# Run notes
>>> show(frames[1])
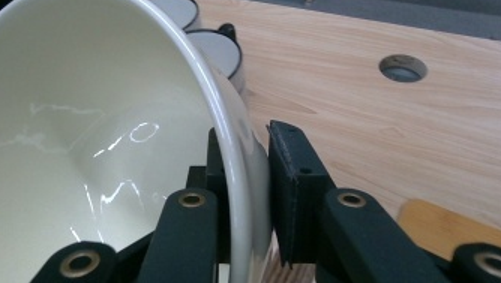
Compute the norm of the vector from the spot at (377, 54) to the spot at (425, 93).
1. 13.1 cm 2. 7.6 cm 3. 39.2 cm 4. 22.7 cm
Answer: 2. 7.6 cm
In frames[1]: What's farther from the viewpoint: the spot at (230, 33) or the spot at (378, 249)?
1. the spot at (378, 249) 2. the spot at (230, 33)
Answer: 2. the spot at (230, 33)
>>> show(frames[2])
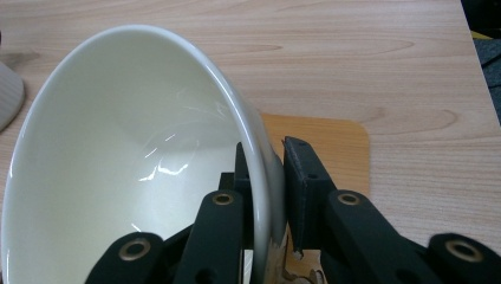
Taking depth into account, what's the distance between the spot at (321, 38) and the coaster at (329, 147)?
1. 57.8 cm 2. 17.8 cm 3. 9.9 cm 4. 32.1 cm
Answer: 3. 9.9 cm
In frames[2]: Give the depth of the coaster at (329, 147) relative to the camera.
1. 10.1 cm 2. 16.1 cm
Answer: 2. 16.1 cm
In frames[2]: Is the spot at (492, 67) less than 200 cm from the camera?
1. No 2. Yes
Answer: 2. Yes
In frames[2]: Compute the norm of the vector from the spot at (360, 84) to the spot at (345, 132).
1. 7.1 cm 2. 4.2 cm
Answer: 2. 4.2 cm
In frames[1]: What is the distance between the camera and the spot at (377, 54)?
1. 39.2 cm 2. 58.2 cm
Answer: 1. 39.2 cm
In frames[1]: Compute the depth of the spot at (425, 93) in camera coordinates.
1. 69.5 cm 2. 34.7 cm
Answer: 2. 34.7 cm
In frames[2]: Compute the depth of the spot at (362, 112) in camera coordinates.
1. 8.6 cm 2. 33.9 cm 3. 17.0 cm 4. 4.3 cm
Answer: 3. 17.0 cm
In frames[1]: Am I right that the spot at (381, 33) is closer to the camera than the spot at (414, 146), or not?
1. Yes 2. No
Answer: 2. No
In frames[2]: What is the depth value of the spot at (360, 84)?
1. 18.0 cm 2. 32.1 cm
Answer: 1. 18.0 cm
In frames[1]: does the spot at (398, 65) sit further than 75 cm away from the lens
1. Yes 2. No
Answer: 2. No
